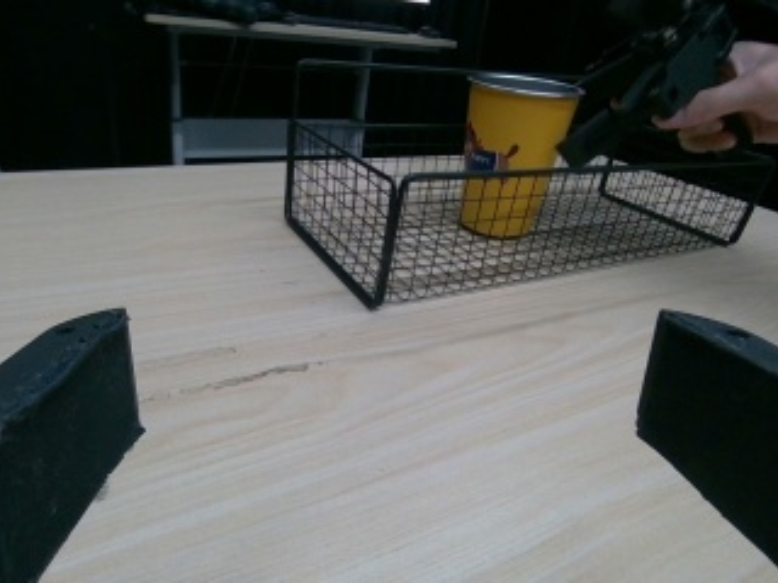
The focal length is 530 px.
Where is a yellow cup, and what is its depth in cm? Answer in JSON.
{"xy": [521, 105], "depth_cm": 36.4}
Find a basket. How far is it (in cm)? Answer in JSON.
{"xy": [657, 200], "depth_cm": 56.0}
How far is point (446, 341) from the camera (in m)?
0.285
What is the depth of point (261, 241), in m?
0.380
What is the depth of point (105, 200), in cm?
42.4
